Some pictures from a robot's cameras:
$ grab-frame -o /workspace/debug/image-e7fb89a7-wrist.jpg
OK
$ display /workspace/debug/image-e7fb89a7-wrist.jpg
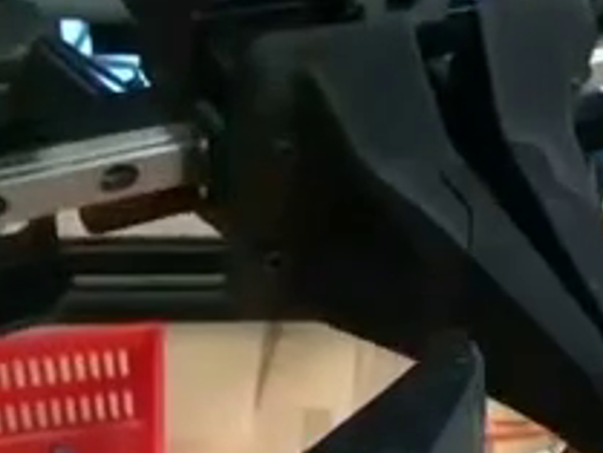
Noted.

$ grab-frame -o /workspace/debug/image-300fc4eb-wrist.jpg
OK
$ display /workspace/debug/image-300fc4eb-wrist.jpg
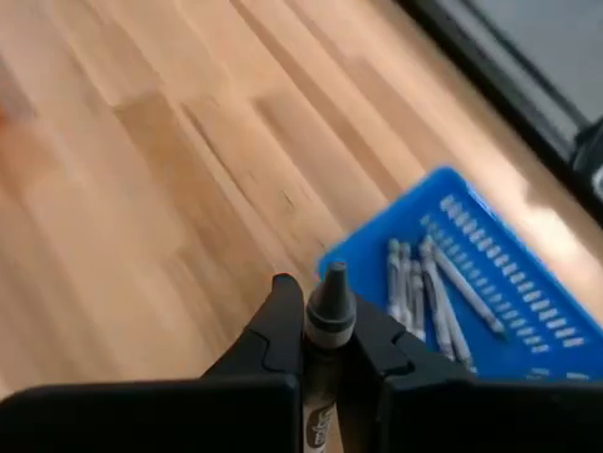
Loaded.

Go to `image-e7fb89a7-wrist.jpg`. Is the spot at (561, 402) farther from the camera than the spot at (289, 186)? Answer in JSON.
{"answer": false}

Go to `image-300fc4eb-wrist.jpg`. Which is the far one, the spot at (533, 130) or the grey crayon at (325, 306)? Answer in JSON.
{"answer": "spot at (533, 130)"}

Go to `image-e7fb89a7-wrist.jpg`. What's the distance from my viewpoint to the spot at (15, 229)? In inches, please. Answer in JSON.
{"answer_in": 6.8}

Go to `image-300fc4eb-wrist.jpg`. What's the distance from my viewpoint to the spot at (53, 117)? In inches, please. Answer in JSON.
{"answer_in": 10.8}

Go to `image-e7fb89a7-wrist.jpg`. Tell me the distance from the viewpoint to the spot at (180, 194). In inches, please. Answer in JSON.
{"answer_in": 6.8}

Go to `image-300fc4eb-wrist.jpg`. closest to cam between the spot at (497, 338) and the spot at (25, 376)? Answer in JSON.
{"answer": "spot at (25, 376)"}

